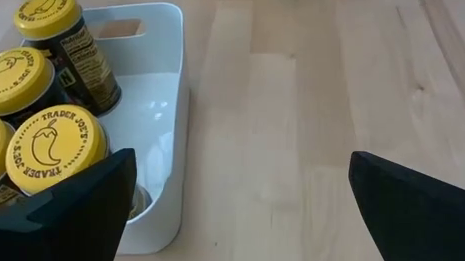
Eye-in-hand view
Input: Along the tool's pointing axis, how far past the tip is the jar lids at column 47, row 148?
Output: Roughly 4.6 centimetres.
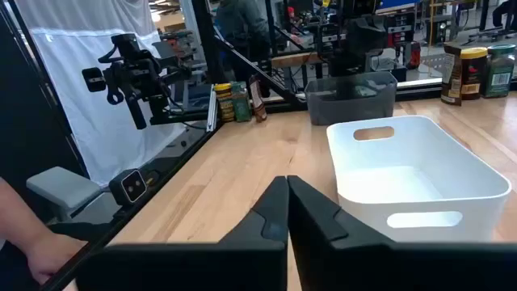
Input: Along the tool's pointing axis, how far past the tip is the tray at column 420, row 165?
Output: Roughly 25.3 centimetres.
